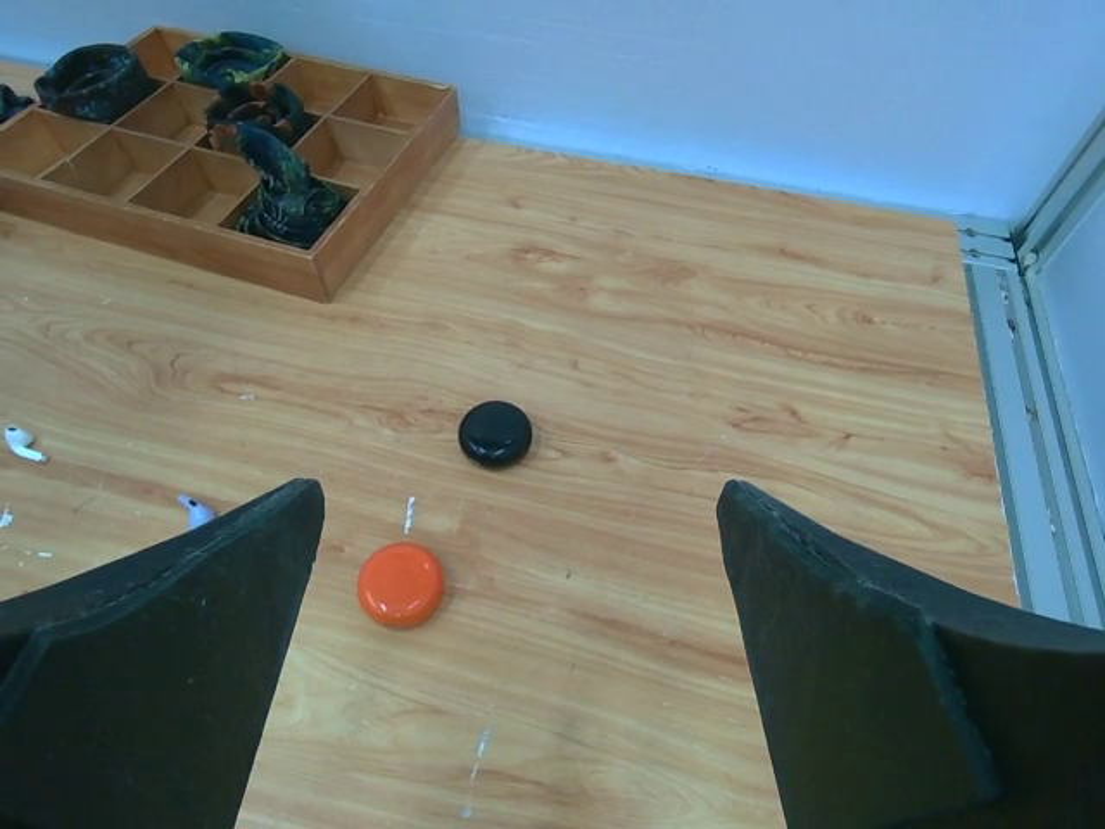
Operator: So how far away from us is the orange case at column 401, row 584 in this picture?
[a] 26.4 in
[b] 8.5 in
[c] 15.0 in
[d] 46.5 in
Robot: c
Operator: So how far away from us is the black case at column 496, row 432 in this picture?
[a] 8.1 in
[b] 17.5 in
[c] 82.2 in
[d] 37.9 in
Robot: b
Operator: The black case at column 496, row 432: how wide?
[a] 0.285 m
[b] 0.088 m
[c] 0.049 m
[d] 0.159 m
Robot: c
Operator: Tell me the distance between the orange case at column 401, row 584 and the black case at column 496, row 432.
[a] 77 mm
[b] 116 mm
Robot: b
